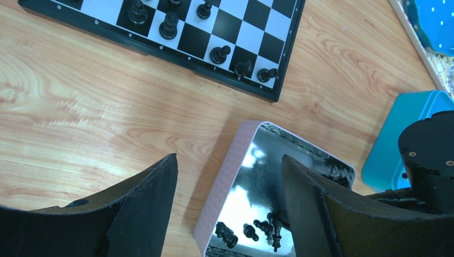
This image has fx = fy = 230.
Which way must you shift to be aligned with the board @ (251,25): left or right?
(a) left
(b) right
b

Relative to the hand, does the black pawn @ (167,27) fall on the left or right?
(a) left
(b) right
a

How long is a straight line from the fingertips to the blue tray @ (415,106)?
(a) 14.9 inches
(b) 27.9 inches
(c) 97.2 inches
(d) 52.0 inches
a

